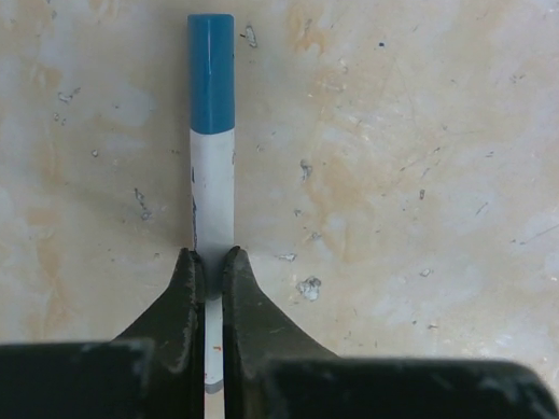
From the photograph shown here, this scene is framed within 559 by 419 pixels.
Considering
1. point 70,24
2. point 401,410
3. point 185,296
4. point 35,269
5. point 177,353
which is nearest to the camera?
point 401,410

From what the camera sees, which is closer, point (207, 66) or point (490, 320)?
point (207, 66)

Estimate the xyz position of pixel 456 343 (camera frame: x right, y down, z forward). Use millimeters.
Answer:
(62, 48, 176)

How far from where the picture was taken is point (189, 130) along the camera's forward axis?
0.140 m

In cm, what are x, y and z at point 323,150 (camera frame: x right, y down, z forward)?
(1.3, -1.8, 14.5)

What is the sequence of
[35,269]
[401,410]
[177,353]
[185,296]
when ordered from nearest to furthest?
[401,410], [177,353], [185,296], [35,269]

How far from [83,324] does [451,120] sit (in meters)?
0.143

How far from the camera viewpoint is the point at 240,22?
12.9cm

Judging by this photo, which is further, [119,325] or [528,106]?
[119,325]

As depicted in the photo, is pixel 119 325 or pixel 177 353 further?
pixel 119 325

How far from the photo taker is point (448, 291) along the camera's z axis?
167 millimetres

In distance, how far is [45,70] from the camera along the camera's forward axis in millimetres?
130

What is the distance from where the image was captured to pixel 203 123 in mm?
121

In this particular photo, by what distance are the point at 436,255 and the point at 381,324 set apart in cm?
3.1

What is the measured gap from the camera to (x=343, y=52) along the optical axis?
5.27 inches

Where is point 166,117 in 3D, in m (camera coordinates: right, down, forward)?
(-0.034, -0.028, 0.138)

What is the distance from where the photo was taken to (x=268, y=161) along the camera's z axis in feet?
0.476

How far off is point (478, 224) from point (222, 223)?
8.3cm

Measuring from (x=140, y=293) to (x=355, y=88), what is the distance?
99 millimetres

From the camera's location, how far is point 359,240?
15.8cm

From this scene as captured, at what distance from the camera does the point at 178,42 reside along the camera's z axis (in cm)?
13.0

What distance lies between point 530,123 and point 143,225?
0.122 metres

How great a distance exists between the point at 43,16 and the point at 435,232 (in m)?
0.137
